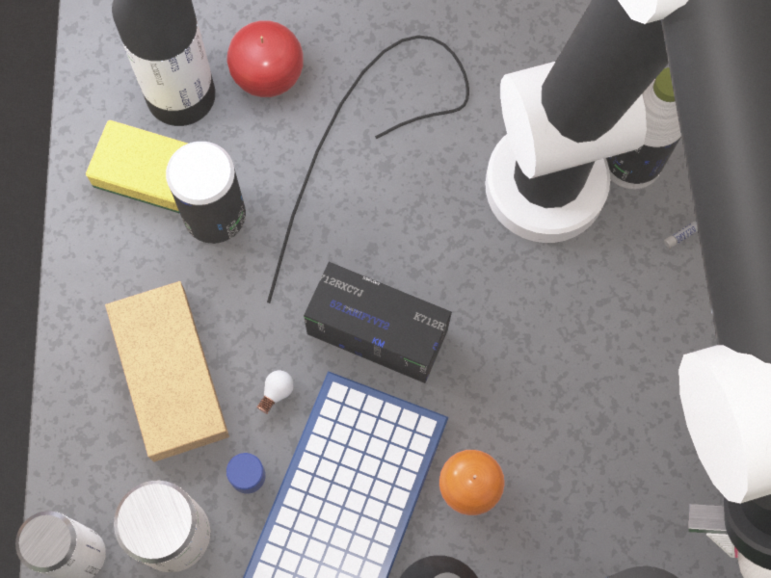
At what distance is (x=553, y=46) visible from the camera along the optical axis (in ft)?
4.537

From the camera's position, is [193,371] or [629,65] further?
[193,371]

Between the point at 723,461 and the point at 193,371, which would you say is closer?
the point at 723,461

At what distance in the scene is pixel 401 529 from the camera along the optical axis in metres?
1.212

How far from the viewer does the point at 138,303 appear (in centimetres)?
125.5

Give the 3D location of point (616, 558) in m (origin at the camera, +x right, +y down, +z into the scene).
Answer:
(0.225, 0.263, 1.220)

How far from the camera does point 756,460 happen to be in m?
0.736

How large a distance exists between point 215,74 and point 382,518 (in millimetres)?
518

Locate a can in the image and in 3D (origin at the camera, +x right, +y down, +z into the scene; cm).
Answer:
[60,546], at (-28.3, 22.4, 108.6)

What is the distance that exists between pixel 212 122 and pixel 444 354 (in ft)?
1.174

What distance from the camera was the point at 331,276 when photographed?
4.022 ft

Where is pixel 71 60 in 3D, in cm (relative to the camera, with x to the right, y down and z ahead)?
(-34.5, -25.1, 137.2)

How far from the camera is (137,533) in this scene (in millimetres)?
1113

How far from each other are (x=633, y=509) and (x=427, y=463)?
209mm

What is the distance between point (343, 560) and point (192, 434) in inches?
7.49

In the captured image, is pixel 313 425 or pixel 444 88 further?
pixel 444 88

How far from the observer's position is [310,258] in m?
1.307

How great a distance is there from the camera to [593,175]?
1.300 meters
